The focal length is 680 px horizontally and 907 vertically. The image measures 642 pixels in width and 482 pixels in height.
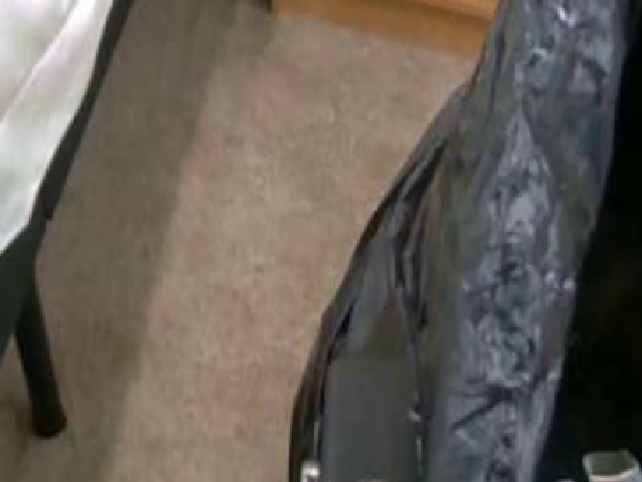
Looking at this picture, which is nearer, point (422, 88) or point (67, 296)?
point (67, 296)

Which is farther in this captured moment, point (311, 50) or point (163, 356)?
point (311, 50)

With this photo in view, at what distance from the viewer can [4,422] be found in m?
0.614

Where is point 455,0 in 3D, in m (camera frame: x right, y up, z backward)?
(0.203, 0.265, -1.037)

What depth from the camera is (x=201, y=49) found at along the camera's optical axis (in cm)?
97.1

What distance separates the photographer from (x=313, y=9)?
1.065 m

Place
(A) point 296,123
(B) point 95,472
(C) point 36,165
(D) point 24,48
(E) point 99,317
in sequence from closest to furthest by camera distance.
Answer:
(D) point 24,48, (C) point 36,165, (B) point 95,472, (E) point 99,317, (A) point 296,123

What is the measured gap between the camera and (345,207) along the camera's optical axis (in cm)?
84.4

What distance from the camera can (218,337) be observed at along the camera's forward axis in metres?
0.704

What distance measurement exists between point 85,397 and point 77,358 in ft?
0.119

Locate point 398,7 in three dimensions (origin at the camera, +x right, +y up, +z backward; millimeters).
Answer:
(119, 259, -1050)

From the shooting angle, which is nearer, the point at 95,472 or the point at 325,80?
the point at 95,472

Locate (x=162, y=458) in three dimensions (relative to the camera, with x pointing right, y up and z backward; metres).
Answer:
(-0.142, -0.148, -0.618)

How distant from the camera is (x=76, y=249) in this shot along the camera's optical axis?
73.8cm

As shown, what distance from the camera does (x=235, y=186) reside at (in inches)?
32.80

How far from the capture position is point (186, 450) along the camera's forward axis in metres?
0.627

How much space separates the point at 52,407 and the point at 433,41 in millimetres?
711

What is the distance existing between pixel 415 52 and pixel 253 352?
20.27 inches

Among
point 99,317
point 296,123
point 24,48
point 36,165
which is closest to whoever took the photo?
point 24,48

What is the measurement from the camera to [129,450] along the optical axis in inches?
24.33

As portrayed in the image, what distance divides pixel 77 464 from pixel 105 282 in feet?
0.540

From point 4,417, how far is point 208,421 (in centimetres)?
17.8

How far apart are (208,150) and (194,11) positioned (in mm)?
229
